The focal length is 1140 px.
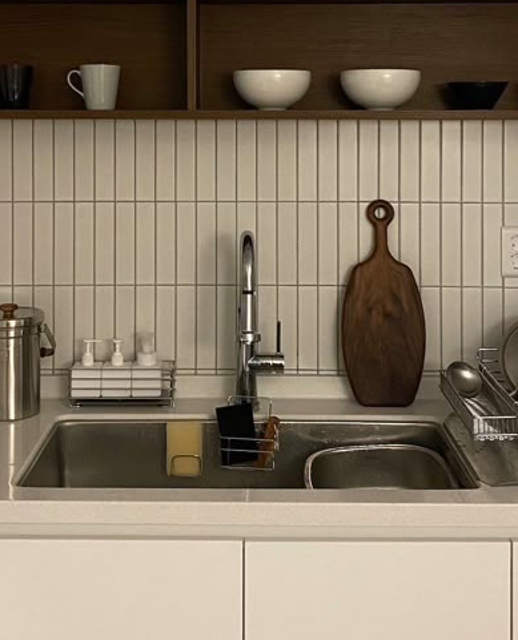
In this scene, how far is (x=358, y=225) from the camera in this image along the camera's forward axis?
9.01ft

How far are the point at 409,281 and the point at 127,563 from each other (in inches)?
40.4

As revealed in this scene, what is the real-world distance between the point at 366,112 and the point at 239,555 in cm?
98

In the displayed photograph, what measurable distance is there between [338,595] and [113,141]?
47.9 inches

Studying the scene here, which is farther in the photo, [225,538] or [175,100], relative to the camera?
[175,100]

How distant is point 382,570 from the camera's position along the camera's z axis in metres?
2.08

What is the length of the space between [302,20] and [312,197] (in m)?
0.42

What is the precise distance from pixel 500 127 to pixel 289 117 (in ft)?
1.88

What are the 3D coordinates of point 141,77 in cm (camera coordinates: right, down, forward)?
(-28, -58, 267)

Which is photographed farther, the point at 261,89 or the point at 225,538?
the point at 261,89

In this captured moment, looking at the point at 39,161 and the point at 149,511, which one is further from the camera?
the point at 39,161

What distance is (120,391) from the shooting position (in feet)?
8.69

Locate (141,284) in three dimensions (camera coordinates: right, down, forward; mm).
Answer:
(-284, -87, 2767)

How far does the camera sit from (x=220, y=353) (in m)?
2.78

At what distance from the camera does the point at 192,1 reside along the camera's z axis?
2.44 m

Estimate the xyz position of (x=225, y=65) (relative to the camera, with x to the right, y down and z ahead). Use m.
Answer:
(-0.08, -0.60, 2.67)

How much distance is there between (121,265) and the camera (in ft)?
9.05

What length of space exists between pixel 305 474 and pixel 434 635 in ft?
1.81

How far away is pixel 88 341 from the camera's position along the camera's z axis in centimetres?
273

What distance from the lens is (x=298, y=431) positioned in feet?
8.65

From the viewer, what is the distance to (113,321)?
278 centimetres
